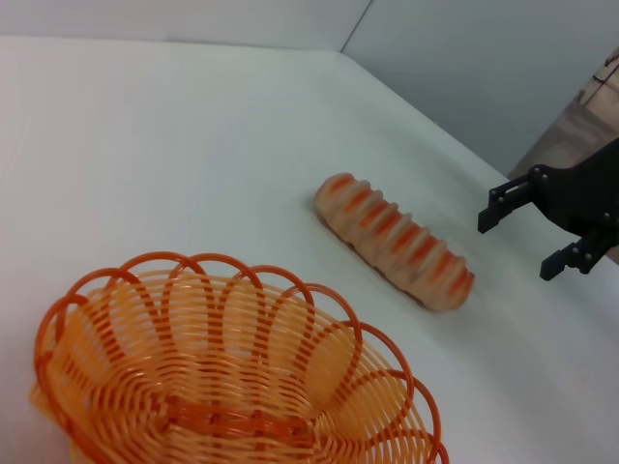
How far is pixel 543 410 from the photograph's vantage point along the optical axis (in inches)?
16.40

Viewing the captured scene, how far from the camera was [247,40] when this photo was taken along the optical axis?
0.68 metres

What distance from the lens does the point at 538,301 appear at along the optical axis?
1.825 feet

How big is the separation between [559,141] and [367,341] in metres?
4.72

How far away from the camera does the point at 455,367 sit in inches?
15.80

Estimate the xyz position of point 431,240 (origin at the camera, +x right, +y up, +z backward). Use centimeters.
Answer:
(9.8, -0.4, -44.9)

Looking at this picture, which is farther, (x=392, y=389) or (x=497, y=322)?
(x=497, y=322)

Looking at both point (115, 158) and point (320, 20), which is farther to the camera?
point (320, 20)

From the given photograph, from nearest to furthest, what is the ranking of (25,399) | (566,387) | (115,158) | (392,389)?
1. (25,399)
2. (392,389)
3. (115,158)
4. (566,387)

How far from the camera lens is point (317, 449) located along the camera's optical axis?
10.81 inches

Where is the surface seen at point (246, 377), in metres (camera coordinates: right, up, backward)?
(-0.028, -0.069, -0.286)

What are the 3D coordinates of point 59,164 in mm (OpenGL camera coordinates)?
(-145, 42, -353)

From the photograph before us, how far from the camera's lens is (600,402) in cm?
46.7

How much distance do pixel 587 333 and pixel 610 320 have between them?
74mm

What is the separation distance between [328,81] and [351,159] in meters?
0.20

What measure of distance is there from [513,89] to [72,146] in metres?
0.75

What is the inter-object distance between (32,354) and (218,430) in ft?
0.28

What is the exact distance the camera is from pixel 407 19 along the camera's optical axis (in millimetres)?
879

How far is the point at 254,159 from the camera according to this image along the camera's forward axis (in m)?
0.49

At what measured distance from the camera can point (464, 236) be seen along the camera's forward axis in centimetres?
58.7

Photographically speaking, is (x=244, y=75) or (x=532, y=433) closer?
(x=532, y=433)

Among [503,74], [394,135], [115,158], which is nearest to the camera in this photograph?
[115,158]

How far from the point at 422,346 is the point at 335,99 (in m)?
0.39
